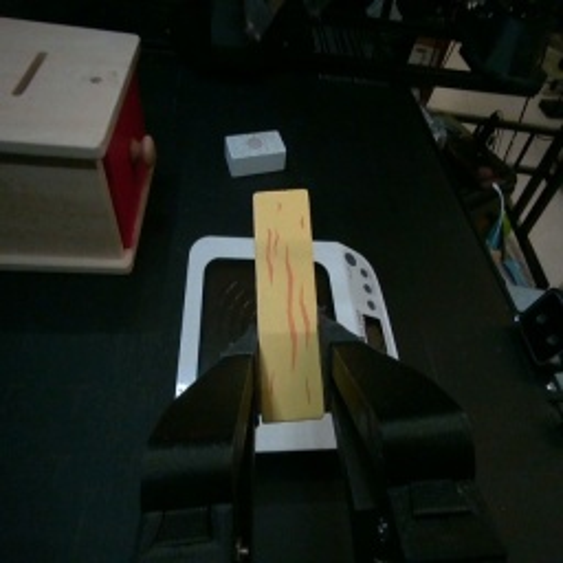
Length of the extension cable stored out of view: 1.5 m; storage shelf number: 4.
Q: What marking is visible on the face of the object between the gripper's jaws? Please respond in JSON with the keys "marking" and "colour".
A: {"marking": "wavy streaks", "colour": "orange-red"}
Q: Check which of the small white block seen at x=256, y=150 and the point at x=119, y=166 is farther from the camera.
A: small white block seen at x=256, y=150
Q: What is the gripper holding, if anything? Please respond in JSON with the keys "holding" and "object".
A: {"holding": true, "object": "yellow rectangular block"}
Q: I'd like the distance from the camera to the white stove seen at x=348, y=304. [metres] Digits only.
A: 0.295
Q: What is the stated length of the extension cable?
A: 1.5 m
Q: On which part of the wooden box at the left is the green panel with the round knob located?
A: The panel with the round knob is red rather than green, and it is on the box's right-hand side.
